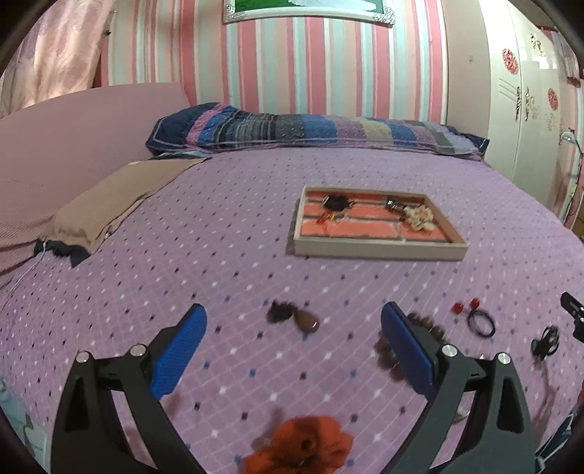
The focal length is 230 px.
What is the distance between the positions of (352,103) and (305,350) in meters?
1.849

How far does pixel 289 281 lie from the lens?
1.079ft

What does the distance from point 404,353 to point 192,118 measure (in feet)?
5.117

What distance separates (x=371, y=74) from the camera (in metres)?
1.372

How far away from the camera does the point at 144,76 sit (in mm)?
1014

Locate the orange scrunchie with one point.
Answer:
(303, 448)

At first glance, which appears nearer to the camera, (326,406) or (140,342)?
(326,406)

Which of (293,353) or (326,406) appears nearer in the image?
(326,406)

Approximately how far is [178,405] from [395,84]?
214.2cm

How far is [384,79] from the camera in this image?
54.35 inches

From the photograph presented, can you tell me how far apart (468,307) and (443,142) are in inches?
52.49

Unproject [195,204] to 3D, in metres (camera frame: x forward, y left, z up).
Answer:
(0.581, 0.271, 0.097)

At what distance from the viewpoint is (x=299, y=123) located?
44.74 inches

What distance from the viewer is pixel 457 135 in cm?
123.1

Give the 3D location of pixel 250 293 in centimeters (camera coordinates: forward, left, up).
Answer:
(30.8, 5.9, -7.6)

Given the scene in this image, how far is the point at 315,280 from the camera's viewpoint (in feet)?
1.081

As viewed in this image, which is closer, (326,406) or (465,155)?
(326,406)

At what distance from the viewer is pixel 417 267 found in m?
0.341
